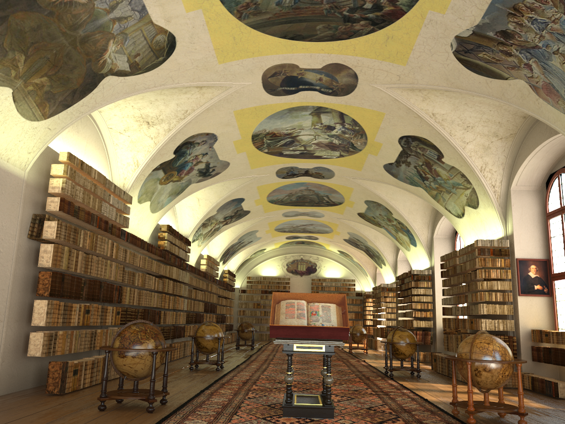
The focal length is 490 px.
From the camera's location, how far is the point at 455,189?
1531 cm

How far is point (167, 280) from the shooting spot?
58.2 feet

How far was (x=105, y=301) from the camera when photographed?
12022 mm

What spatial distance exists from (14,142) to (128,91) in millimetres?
2710

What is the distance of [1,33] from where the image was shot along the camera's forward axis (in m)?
7.35

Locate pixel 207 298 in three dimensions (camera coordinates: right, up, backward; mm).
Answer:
(-3958, -4053, -25711)

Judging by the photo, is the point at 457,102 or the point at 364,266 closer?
the point at 457,102

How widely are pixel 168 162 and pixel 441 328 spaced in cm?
1316

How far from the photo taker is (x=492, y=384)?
7800 millimetres

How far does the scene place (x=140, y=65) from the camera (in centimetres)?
1009

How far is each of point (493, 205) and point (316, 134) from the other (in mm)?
5815

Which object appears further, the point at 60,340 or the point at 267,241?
the point at 267,241

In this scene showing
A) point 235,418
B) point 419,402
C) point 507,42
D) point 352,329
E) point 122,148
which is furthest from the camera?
point 352,329

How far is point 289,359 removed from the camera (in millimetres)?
7852

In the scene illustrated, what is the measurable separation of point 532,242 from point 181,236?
12.7 m

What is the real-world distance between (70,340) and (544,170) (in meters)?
12.4

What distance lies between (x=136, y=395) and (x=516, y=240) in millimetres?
10446

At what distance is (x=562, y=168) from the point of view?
1249 cm

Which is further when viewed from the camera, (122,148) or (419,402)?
(122,148)

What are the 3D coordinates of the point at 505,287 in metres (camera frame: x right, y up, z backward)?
(5.92, -1.74, -13.02)

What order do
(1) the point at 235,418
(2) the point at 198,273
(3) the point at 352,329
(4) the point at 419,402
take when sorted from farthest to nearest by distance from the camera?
1. (3) the point at 352,329
2. (2) the point at 198,273
3. (4) the point at 419,402
4. (1) the point at 235,418

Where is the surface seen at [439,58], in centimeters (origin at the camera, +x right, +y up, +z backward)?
(331, 343, -1030)

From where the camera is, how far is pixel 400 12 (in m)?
9.33
